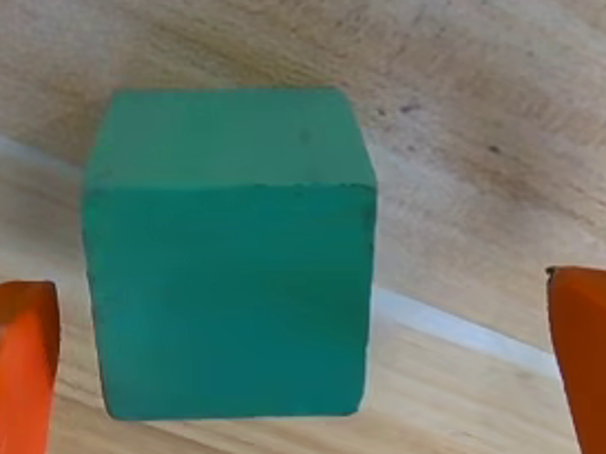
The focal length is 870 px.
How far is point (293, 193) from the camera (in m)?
0.117
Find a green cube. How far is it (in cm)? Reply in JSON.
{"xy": [231, 249], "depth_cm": 12.1}
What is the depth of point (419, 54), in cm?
15.0
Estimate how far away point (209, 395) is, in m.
0.133
